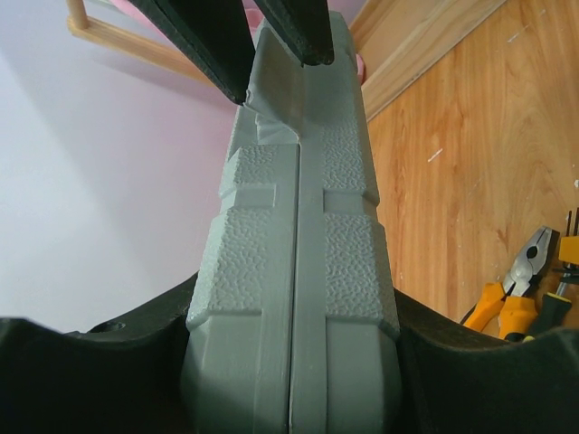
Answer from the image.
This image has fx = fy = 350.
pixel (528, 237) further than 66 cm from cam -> no
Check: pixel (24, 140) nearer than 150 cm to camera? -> yes
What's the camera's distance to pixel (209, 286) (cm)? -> 7.6 cm
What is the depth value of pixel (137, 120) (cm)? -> 76.2 cm
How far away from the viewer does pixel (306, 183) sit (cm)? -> 9.4 cm
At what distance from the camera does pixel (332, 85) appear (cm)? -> 12.8 cm
